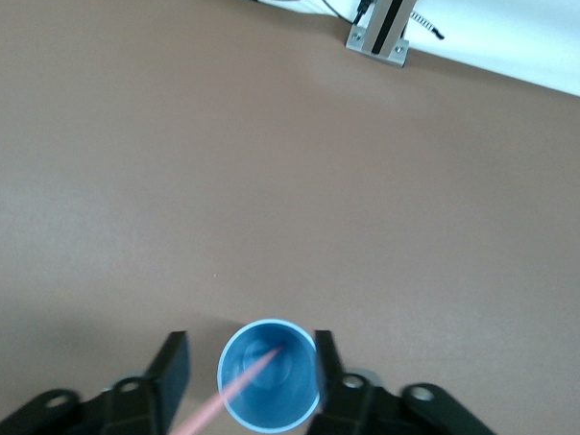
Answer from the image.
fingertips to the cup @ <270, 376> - 22.6 cm
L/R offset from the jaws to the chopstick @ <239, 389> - 1.8 cm left
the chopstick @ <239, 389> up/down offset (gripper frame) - 10.6 cm down
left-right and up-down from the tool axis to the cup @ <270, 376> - 0.8 cm right, then 12.5 cm down
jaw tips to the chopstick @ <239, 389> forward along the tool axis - 13.7 cm
